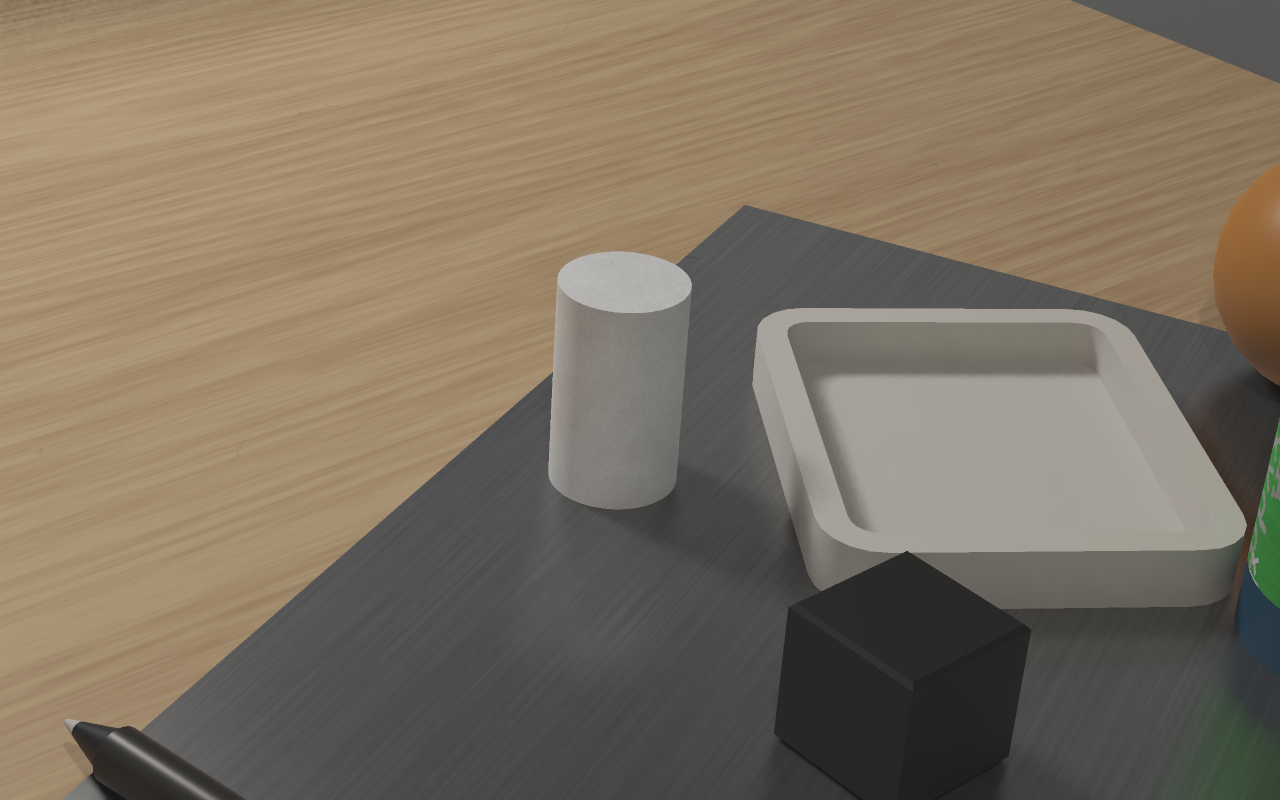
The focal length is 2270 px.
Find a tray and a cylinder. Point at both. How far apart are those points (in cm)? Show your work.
Tray: pixel (993, 456), depth ≈ 53.7 cm
Cylinder: pixel (618, 378), depth ≈ 49.6 cm
Difference in the image plane ≈ 9.0 cm
Depth difference = 53.7 - 49.6 = 4.1 cm
Straight-line distance = sqrt(difference in the image plane^2 + depth difference^2) = sqrt(9.0^2 + 4.1^2) = 9.9 cm
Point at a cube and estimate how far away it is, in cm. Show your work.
Location: (900, 681)
Edge pixels: (783, 657), (1018, 699)
Apparent size = sqrt((1018 - 783)^2 + (699 - 657)^2) = 239 px
True size ≈ 4.6 cm
Distance from the camera = focal length * true size / apparent size = 2270 * 4.6 / 239 = 43.7 cm
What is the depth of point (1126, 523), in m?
0.515
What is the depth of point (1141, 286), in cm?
63.3
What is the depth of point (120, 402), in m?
0.545
